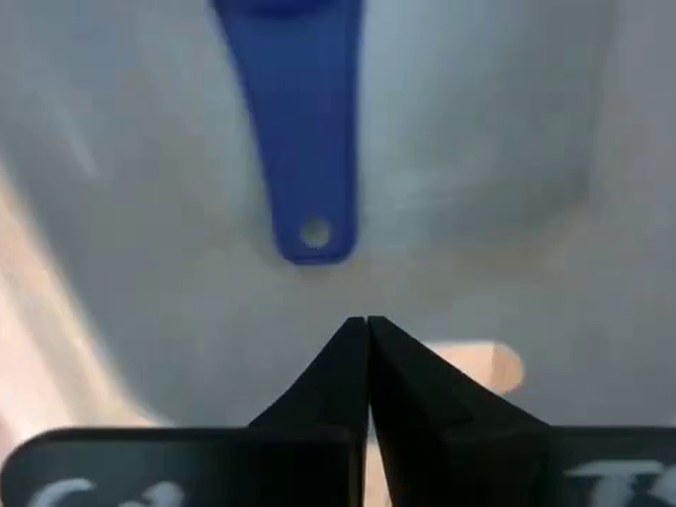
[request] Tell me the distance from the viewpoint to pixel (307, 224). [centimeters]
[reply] 17.1cm from the camera.
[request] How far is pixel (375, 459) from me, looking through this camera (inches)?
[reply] 9.4in or so.
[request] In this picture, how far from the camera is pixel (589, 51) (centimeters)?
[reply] 13.5cm.
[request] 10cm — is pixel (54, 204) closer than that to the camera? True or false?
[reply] false
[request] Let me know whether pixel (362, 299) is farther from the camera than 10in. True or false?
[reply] false
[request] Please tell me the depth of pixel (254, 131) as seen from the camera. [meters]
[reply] About 0.155m from the camera.
